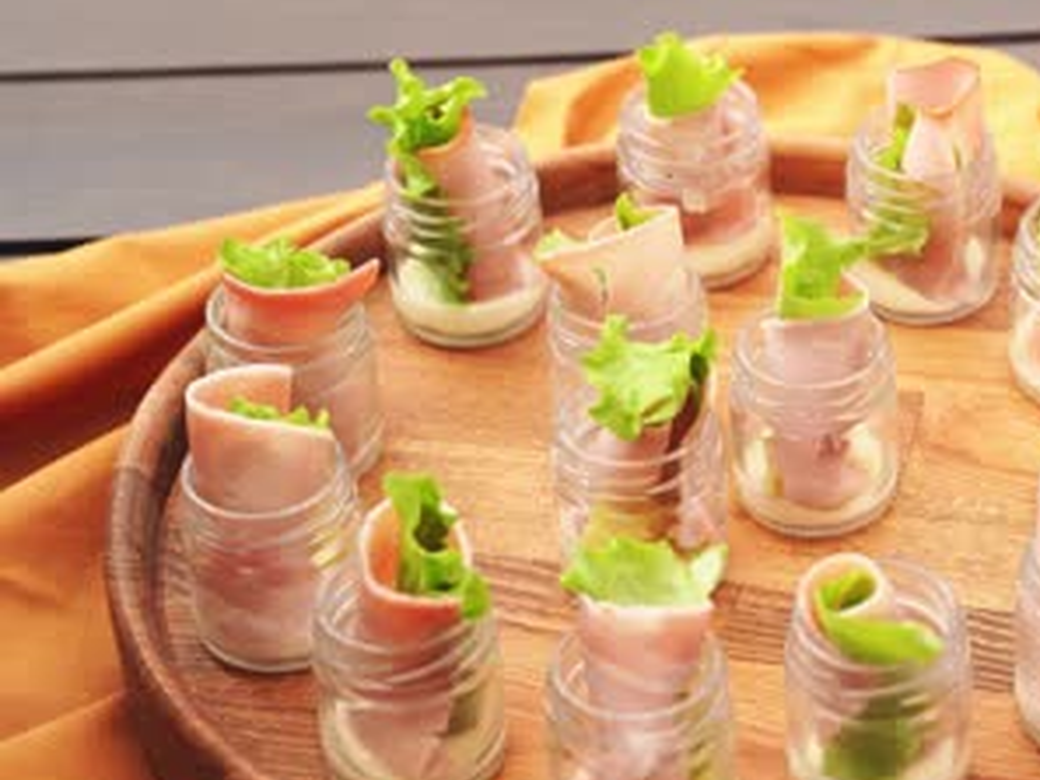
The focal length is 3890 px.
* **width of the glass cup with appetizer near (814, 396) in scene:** 4.4 centimetres
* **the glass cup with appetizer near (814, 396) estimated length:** 8.2 centimetres
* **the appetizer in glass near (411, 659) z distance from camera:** 93.1 centimetres
